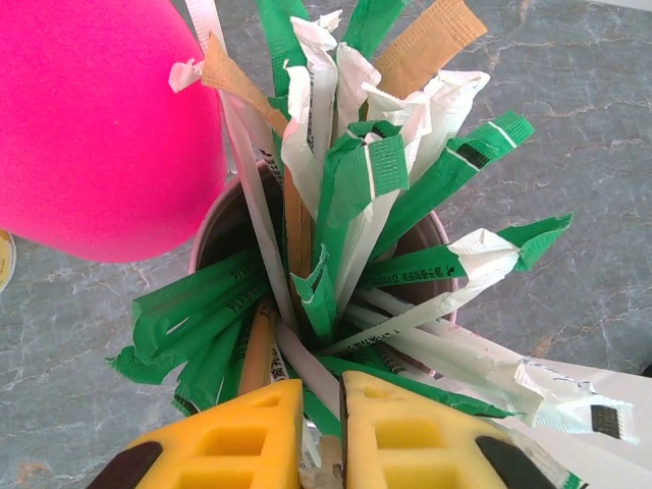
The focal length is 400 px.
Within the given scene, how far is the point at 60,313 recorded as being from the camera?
0.274 m

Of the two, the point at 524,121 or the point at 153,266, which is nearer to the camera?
the point at 524,121

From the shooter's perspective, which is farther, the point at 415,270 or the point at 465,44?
the point at 415,270

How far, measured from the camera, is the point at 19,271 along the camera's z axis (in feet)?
0.899

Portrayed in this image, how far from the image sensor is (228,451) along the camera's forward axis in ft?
0.232

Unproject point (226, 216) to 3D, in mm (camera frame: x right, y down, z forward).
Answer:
(-37, -11, 156)

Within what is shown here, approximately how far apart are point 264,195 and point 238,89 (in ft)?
0.187

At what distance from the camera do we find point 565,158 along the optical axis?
14.25 inches

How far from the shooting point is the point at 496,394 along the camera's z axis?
0.100 m

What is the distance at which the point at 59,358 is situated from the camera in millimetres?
269

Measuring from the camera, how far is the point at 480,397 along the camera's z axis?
10.6cm

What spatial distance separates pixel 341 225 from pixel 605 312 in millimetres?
346

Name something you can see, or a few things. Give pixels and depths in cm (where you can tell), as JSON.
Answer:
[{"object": "pink ball", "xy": [92, 133], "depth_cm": 8.4}, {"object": "white sachet", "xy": [306, 367]}]

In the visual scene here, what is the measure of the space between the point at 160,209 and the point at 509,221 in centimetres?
30.8

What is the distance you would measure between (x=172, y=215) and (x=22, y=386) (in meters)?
0.231

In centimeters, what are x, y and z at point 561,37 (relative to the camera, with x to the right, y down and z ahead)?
(23.5, -20.3, 38.7)

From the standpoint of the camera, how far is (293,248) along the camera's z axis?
13.0cm

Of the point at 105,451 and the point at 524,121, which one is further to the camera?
the point at 105,451
